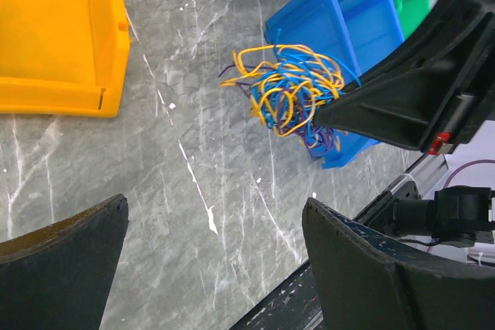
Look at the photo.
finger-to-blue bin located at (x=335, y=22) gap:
290 mm
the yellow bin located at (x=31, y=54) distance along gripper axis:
155 mm
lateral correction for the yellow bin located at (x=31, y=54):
left by 166 mm
